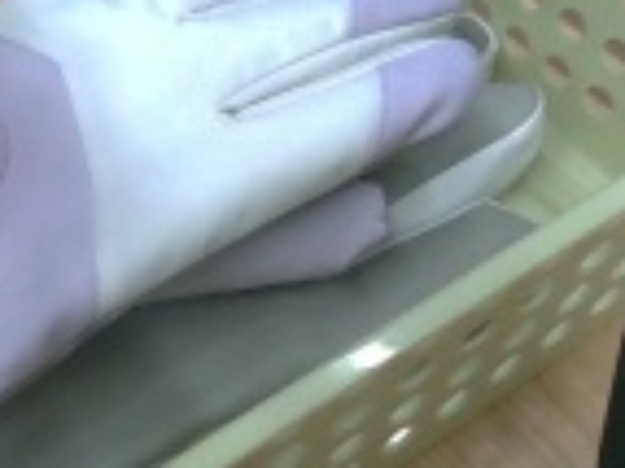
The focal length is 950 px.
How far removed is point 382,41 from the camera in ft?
0.742

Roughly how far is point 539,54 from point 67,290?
0.520 feet

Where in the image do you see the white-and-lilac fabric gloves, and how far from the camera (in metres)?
(93, 177), 0.192 metres

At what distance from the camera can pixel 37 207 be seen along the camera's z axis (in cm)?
19.1

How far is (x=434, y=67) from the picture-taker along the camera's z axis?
21.5cm

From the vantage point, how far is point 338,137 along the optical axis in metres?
0.201

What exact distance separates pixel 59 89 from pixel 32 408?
0.070 metres

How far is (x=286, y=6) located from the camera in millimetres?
221

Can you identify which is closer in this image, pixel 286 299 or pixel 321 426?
pixel 321 426

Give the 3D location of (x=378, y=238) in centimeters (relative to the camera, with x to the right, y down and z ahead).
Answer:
(1.3, 0.1, 21.5)

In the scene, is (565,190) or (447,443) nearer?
(447,443)

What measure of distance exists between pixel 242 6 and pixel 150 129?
0.042 m

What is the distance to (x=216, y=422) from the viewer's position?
0.203 m

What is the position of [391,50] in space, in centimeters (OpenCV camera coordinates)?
(1.7, -4.1, 22.4)

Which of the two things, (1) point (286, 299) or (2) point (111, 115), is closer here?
(2) point (111, 115)

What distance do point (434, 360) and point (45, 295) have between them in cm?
7.4

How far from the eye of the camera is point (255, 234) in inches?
8.15

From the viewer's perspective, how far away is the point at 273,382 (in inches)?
8.25
